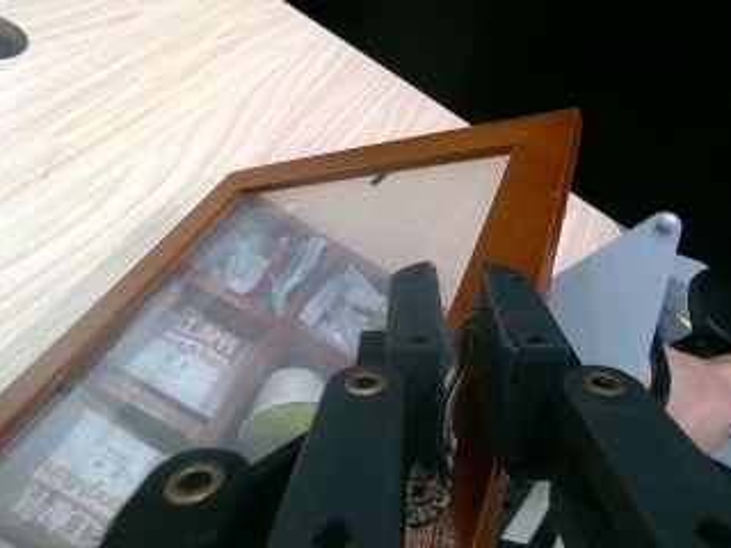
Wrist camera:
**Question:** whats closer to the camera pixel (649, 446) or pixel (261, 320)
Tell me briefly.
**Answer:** Pixel (649, 446) is nearer.

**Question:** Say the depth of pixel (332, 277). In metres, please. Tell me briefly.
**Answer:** I'd say 0.208 m.

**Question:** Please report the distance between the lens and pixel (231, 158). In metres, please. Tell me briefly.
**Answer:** That's 0.377 m.

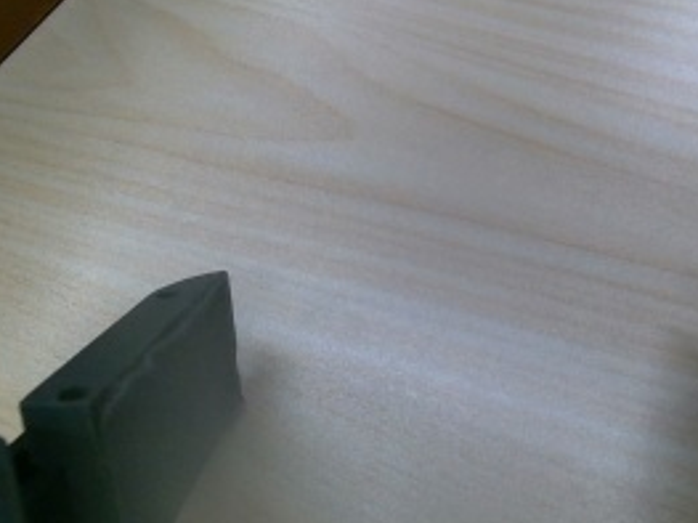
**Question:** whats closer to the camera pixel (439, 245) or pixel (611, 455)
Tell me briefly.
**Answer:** Pixel (611, 455) is nearer.

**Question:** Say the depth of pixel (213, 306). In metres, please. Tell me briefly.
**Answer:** I'd say 0.086 m.

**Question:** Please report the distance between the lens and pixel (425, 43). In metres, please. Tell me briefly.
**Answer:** That's 0.142 m.

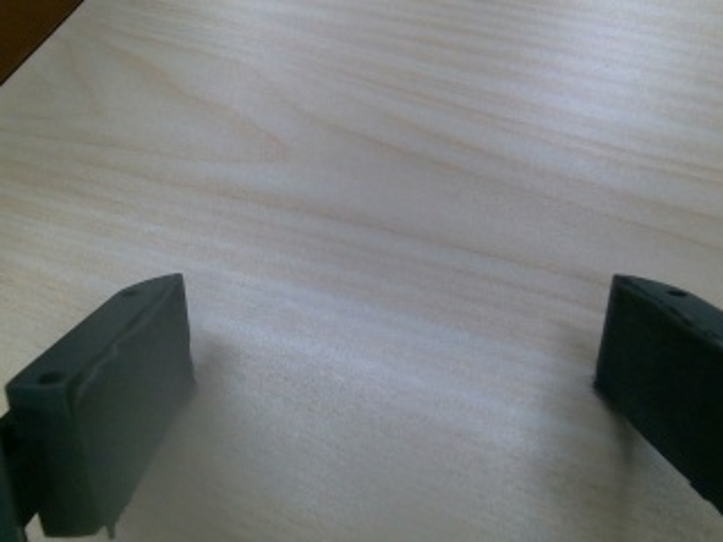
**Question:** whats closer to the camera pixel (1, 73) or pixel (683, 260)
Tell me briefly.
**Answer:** Pixel (683, 260) is nearer.

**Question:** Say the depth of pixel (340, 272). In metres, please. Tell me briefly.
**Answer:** I'd say 0.114 m.

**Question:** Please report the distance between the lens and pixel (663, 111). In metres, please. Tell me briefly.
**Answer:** That's 0.138 m.

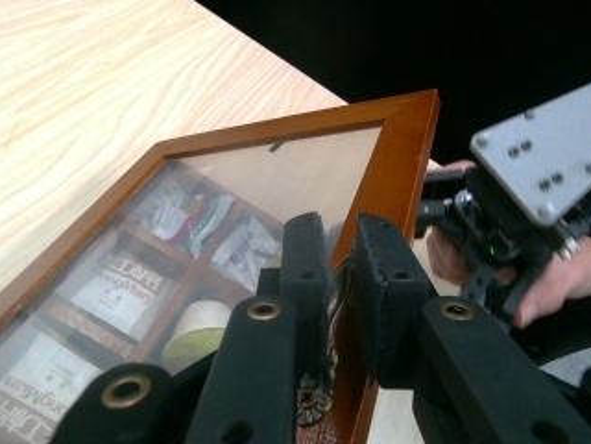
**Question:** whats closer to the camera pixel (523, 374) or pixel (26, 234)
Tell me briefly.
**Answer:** Pixel (523, 374) is nearer.

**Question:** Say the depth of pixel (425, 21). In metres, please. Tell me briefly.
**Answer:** I'd say 0.640 m.

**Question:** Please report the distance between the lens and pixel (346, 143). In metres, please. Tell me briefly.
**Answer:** That's 0.211 m.

